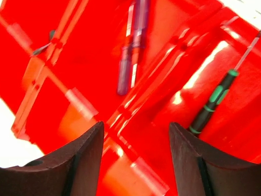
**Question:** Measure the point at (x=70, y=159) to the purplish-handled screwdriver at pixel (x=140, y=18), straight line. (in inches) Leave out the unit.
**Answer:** 8.3

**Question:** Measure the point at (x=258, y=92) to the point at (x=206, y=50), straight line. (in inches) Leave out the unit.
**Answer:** 3.0

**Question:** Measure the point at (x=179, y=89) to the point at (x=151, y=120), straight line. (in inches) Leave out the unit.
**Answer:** 2.3

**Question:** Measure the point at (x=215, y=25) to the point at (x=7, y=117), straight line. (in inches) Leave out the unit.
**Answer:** 17.8

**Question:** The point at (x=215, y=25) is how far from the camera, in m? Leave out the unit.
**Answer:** 0.177

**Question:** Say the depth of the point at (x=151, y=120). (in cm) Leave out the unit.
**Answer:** 27.1

